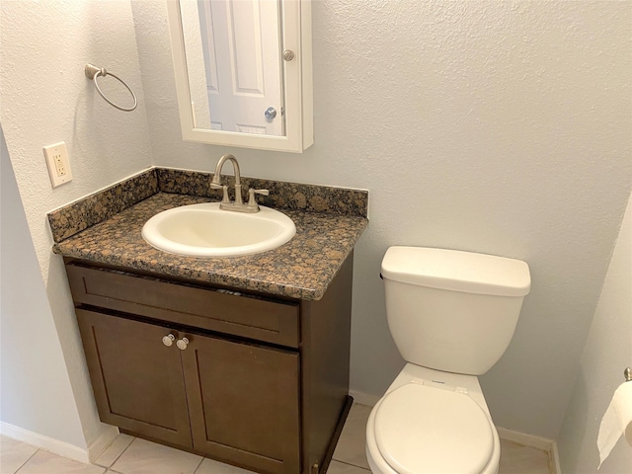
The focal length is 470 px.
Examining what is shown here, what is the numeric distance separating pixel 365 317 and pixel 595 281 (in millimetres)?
742

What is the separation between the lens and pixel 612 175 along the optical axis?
1.27 m

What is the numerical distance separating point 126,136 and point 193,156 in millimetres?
226

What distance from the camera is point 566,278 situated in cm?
143

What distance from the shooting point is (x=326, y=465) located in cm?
163

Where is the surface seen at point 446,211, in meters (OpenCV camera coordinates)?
(0.41, -0.08, 1.46)

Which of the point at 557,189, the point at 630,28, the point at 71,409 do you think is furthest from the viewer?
the point at 71,409

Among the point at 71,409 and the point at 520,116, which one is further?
the point at 71,409

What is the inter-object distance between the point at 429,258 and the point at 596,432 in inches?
25.4

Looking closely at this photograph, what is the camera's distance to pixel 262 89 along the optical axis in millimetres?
1436

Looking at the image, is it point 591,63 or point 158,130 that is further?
point 158,130

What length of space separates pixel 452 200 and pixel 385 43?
0.50 meters

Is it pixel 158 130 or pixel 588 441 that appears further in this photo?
pixel 158 130

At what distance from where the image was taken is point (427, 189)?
1.45 m

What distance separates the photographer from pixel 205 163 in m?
1.67

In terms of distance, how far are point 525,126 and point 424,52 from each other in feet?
1.14

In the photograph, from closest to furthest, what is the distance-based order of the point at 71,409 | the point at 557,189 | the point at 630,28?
the point at 630,28, the point at 557,189, the point at 71,409

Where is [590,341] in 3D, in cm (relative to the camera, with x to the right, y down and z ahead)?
(85, 32, 146)

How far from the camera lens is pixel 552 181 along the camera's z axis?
1326 mm

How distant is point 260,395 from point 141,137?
979mm

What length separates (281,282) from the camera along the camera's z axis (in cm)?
117

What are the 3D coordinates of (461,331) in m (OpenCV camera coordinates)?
(0.44, 0.29, 1.42)

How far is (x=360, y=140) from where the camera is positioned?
1458mm
